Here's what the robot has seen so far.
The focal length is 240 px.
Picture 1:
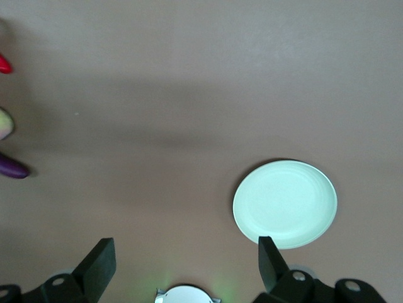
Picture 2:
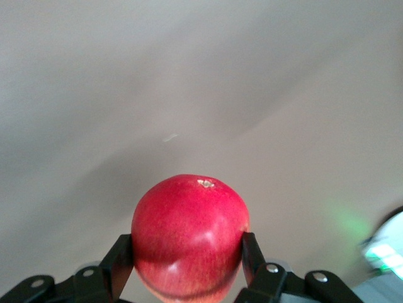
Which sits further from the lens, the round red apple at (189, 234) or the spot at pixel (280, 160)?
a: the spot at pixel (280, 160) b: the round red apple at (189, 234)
a
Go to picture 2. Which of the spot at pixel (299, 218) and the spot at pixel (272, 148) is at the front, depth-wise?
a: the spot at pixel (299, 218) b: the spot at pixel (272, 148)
b
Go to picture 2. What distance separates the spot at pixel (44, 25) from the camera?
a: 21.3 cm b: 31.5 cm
a
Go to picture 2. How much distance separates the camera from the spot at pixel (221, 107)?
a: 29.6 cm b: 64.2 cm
a
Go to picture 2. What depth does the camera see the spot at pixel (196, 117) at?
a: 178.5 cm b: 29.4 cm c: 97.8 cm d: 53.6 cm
b
